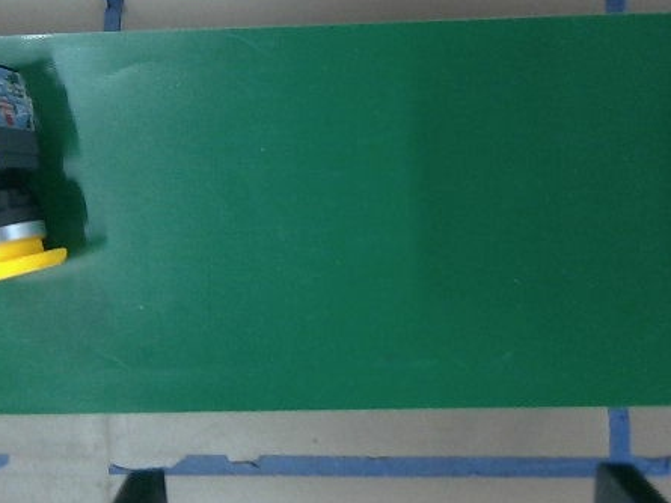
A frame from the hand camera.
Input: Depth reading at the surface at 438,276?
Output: 10.7 in
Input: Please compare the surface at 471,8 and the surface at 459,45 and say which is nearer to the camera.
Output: The surface at 459,45
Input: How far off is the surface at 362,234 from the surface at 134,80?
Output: 4.3 in
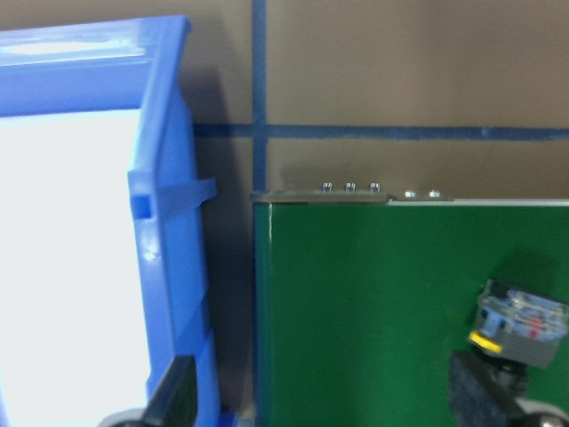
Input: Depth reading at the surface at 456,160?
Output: 12.2 in
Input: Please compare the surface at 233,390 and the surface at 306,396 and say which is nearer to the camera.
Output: The surface at 306,396
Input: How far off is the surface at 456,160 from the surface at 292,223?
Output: 5.8 in
